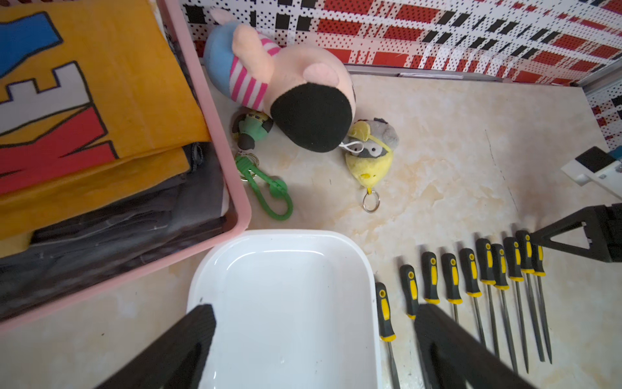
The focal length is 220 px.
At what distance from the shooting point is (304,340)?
0.243 metres

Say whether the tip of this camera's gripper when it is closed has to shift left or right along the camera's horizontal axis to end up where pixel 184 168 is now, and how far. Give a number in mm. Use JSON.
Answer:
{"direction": "left", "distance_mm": 101}

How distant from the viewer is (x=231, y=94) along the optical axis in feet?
0.786

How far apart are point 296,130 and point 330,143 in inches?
1.67

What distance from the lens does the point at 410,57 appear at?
403 mm

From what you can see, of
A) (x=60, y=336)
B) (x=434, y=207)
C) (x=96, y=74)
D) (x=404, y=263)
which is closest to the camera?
(x=96, y=74)

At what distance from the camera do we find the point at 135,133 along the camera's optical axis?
163mm

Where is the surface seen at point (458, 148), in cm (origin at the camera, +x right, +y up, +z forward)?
(24.8, 7.0, 37.6)

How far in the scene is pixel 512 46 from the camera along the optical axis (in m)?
0.425

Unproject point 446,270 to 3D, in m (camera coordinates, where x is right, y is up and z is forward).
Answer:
(0.186, -0.103, 0.306)

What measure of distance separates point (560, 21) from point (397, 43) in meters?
0.289

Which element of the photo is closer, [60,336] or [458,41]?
[60,336]

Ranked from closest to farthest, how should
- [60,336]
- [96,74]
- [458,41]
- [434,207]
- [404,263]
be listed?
[96,74] → [60,336] → [404,263] → [434,207] → [458,41]

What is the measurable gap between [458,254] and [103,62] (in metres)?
0.451

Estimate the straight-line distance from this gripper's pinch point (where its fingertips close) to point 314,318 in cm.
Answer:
17.8

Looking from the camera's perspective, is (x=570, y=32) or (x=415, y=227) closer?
(x=415, y=227)

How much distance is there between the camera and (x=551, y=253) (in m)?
0.374

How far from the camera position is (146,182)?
161 millimetres

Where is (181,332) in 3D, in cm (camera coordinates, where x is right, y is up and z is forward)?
(-4.5, -4.5, 7.5)

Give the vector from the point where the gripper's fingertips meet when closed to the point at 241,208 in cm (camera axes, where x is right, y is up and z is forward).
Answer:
(-6.1, 3.8, 8.7)

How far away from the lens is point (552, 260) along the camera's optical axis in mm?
371

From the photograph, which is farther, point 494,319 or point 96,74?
point 494,319

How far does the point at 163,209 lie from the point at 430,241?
12.91 inches

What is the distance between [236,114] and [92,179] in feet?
0.548

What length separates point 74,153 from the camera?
150 mm

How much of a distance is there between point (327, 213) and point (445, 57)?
0.379m

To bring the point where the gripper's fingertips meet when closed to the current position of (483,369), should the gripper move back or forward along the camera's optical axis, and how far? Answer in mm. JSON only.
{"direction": "back", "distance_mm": 34}
